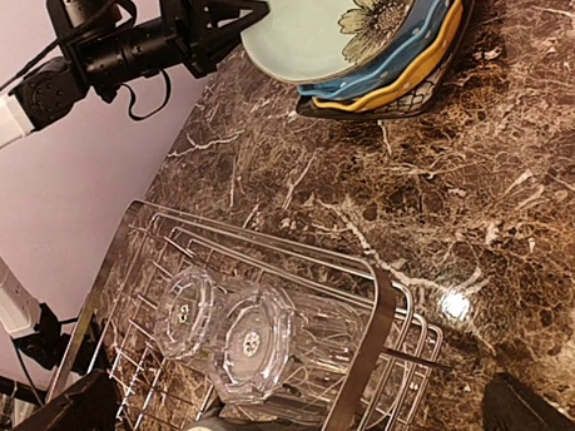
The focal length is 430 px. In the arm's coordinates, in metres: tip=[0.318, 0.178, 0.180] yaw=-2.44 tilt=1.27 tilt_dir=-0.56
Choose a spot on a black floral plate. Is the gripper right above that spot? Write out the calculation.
Black floral plate: pixel (420, 99)
Spot straight below the gripper: (519, 425)
Offset right in the picture ≈ -0.005 m
Offset up in the picture ≈ 0.251 m
Picture right, in the arm's axes = (cos(yaw), sin(yaw)) = (cos(-2.44), sin(-2.44)) = (-0.764, -0.645)
Picture up, in the arm's axes = (-sin(yaw), cos(yaw)) = (0.645, -0.764)
Move = offset right · picture right + offset up · picture up = -0.005 · (-0.764, -0.645) + 0.251 · (0.645, -0.764) = (0.166, -0.189) m
New position = tip + move = (0.318, 0.178) + (0.166, -0.189) = (0.484, -0.011) m
Distance to move = √(0.166² + (-0.189)²) = 0.252 m
Lined up (within 0.02 m)? 0.252 ≥ 0.02, so no
